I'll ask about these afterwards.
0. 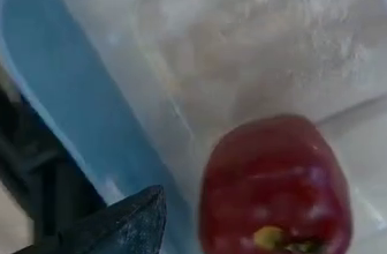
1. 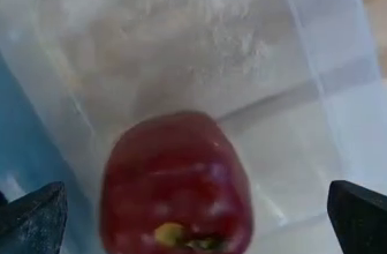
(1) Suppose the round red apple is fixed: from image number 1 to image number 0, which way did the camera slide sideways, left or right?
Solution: Left.
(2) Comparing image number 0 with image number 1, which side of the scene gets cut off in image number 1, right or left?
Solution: Left.
